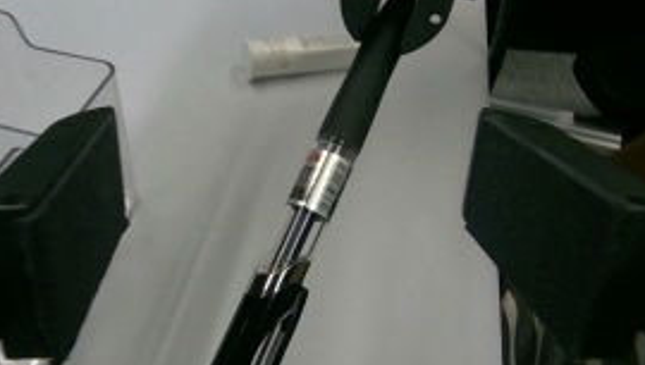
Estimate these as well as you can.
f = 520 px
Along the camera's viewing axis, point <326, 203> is 4.8 inches out.
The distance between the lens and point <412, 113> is 13.3 inches.
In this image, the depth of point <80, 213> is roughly 3.3 inches.
